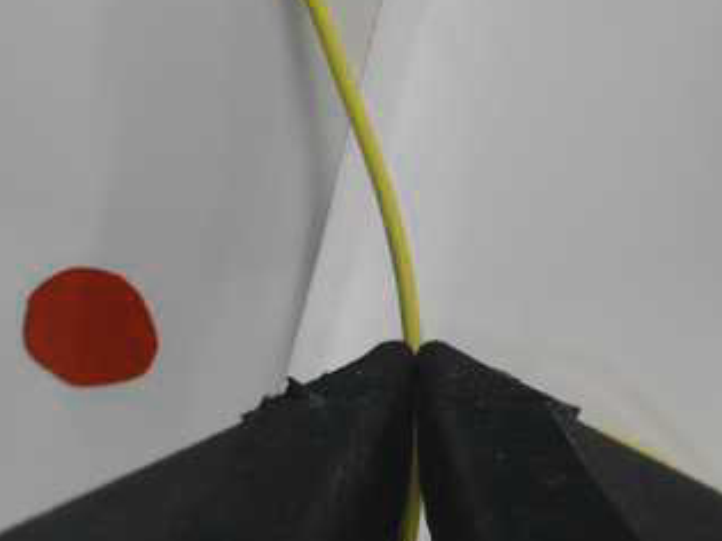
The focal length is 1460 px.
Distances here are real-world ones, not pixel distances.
Prompt: Calculate the distance from point [684, 335] to point [574, 450]. Tell me briefly.
Response: Straight line: 4.4 inches.

Prompt: Work out whether point [244, 351] or point [711, 436] is the more distant one. Answer in a sentence.
Response: My answer is point [711, 436].

Prompt: Please report the distance between the lens and point [684, 335]. Answer in a sentence.
Response: It's 8.6 inches away.

Prompt: How far into the scene is point [711, 175], counting from the camera? Tell me briefly.
Response: Estimated at 8.5 inches.

Prompt: What's the depth to point [347, 35]? Tell me briefly.
Response: 7.0 inches, roughly.

Prompt: Distance of point [711, 436] relative to point [312, 443]? Tell me briefly.
Response: Approximately 4.9 inches.

Prompt: For this image, is point [312, 443] less than 2 inches away from the camera? Yes or no?
Response: no

Prompt: What's the range from the camera to point [574, 450]? Tell me briefly.
Response: 4.4 inches from the camera.

